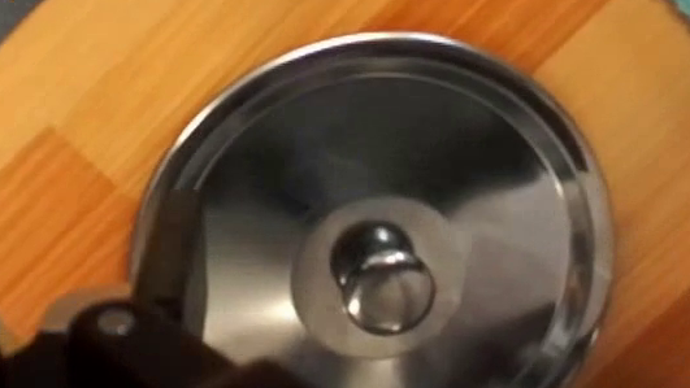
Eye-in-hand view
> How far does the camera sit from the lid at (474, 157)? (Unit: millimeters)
188 mm, roughly.
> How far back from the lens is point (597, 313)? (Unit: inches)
Depth: 7.9 in.
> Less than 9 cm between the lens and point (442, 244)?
no
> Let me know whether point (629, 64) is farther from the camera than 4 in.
yes
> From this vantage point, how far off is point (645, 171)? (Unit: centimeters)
The camera is 20.0 cm from point (645, 171).
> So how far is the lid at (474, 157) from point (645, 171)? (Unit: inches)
~1.5 in
